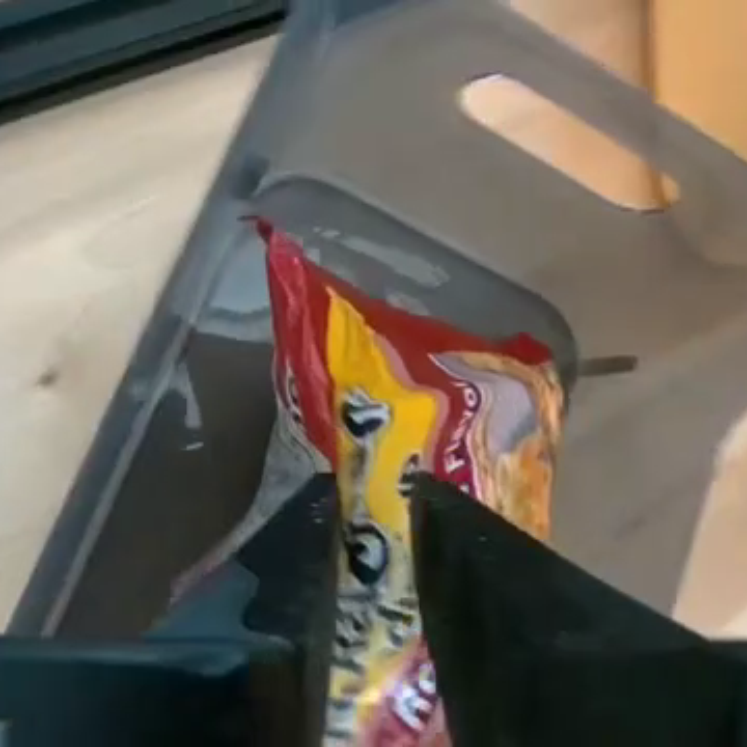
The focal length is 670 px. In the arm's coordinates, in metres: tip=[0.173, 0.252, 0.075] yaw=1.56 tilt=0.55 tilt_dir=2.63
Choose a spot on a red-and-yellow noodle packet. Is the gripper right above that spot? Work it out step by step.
Red-and-yellow noodle packet: at (411, 397)
Spot straight below the gripper: (263, 486)
Gap right in the picture ~ 0.007 m
Gap up in the picture ~ 0.016 m
Picture right, in the arm's axes = (cos(yaw), sin(yaw)) = (cos(1.56), sin(1.56)) = (0.011, 1.000)
Picture up, in the arm's axes = (-sin(yaw), cos(yaw)) = (-1.000, 0.011)
Move = gap right * picture right + gap up * picture up = 0.007 * (0.011, 1.000) + 0.016 * (-1.000, 0.011) = (-0.016, 0.007) m
New position = tip + move = (0.173, 0.252) + (-0.016, 0.007) = (0.157, 0.259) m
Distance to move = sqrt((-0.016)**2 + 0.007**2) = 0.017 m
Lined up (within 0.02 m)? 0.017 < 0.02, so yes
